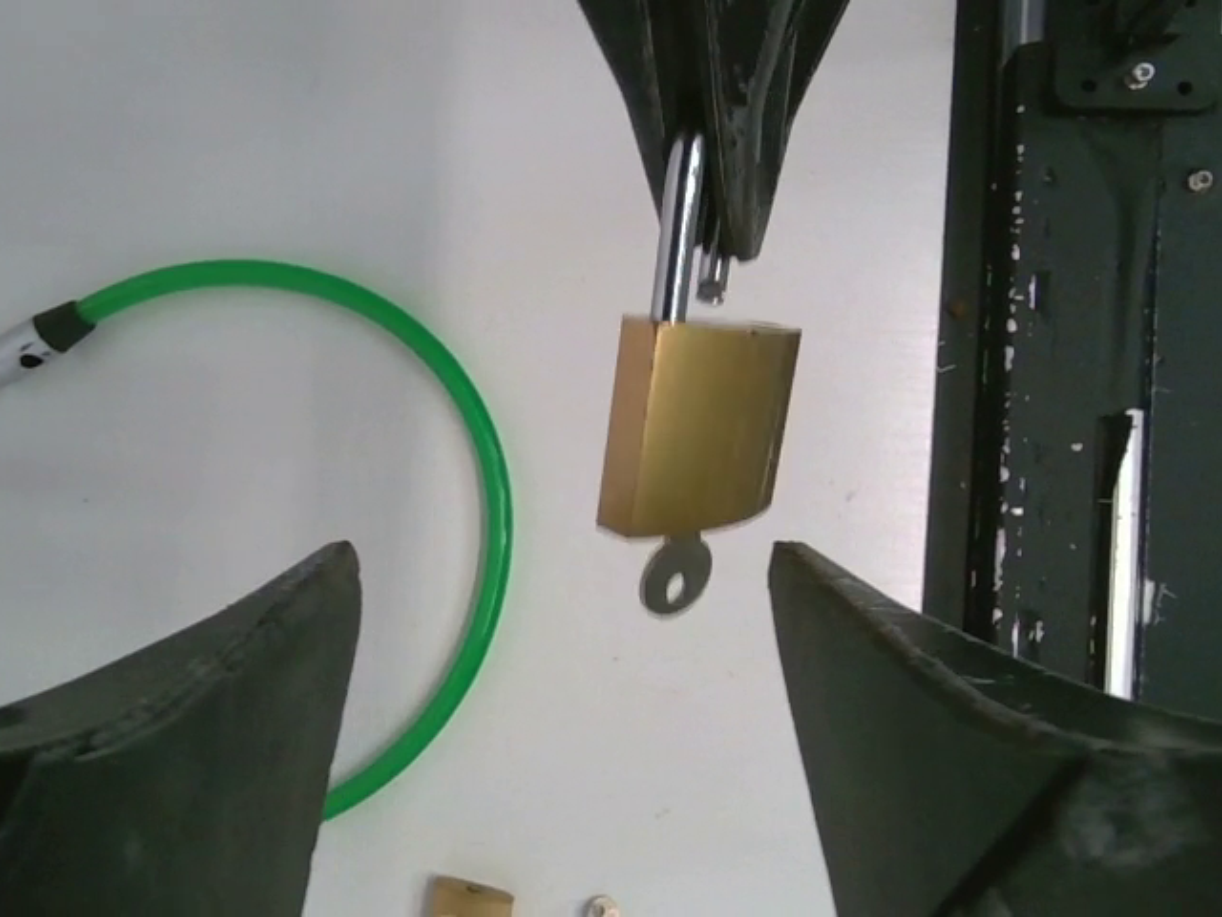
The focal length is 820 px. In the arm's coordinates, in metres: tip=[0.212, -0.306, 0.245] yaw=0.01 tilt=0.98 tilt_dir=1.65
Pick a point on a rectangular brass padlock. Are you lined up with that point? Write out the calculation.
Rectangular brass padlock: at (703, 371)
Where the gripper would land if lowered straight down: (629, 546)
Offset right in the image: about 0.025 m
Offset up in the image: about 0.034 m
Image right, in the arm's axes = (cos(yaw), sin(yaw)) = (cos(0.01), sin(0.01)) = (1.000, 0.010)
Image up, in the arm's axes = (-sin(yaw), cos(yaw)) = (-0.010, 1.000)
Move = offset right * image right + offset up * image up = 0.025 * (1.000, 0.010) + 0.034 * (-0.010, 1.000) = (0.025, 0.034) m
Target = tip + move = (0.212, -0.306) + (0.025, 0.034) = (0.237, -0.272) m
Distance to move = sqrt(0.025^2 + 0.034^2) = 0.042 m
Lined up (within 0.02 m)? 0.042 >= 0.02, so no
